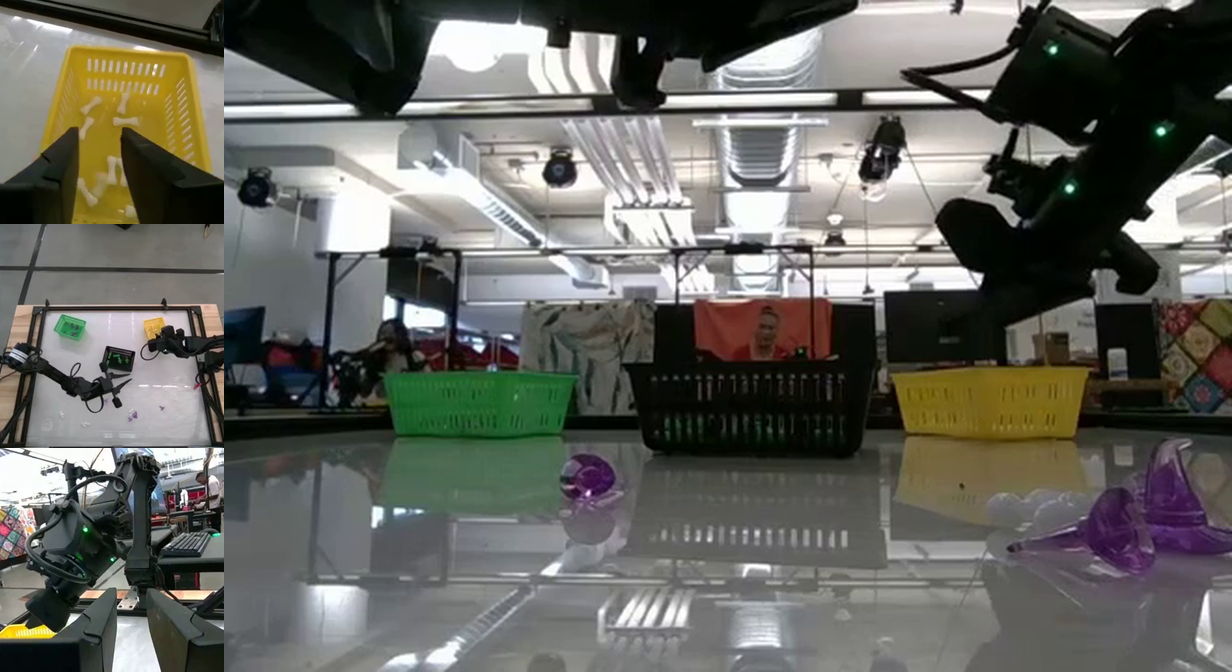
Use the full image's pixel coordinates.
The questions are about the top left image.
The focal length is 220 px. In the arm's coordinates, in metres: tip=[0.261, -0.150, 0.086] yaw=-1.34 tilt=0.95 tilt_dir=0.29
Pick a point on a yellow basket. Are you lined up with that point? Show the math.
Yellow basket: at (175, 104)
Spot straight below the gripper: (104, 182)
Gap right in the image ≈ 0.068 m
Gap up in the image ≈ 0.063 m
Image right, in the arm's axes = (cos(yaw), sin(yaw)) = (cos(-1.34), sin(-1.34)) = (0.229, -0.973)
Image up, in the arm's axes = (-sin(yaw), cos(yaw)) = (0.973, 0.229)
Move = gap right * image right + gap up * image up = 0.068 * (0.229, -0.973) + 0.063 * (0.973, 0.229) = (0.077, -0.052) m
Target = tip + move = (0.261, -0.150) + (0.077, -0.052) = (0.338, -0.202) m
Distance to move = sqrt(0.077^2 + (-0.052)^2) = 0.093 m
Lined up (within 0.02 m)? 0.093 >= 0.02, so no
